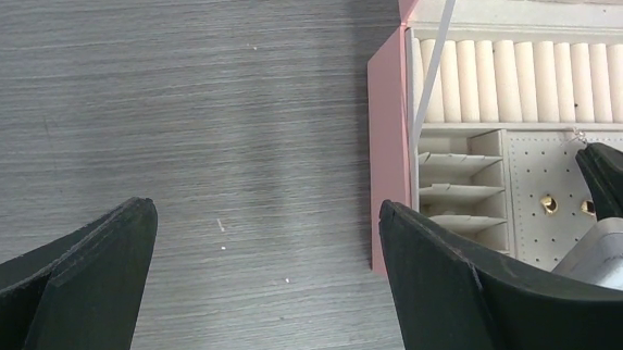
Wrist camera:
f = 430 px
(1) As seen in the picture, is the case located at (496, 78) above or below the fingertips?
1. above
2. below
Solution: 1. above
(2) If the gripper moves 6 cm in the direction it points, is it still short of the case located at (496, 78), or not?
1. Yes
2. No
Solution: 1. Yes
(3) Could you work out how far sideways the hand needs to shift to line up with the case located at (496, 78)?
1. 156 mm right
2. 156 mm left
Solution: 1. 156 mm right
